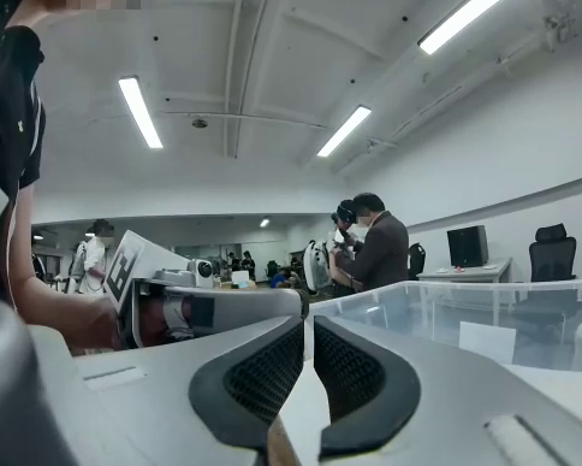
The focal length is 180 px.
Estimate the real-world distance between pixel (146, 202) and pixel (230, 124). 2.25m or so.
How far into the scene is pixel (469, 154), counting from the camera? It's 1.75m away.
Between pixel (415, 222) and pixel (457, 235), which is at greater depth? Pixel (415, 222) is further.
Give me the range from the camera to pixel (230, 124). Close to 2.71m.
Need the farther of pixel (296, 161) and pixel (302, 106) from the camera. Pixel (296, 161).
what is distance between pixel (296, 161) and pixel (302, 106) It's about 1.65m.
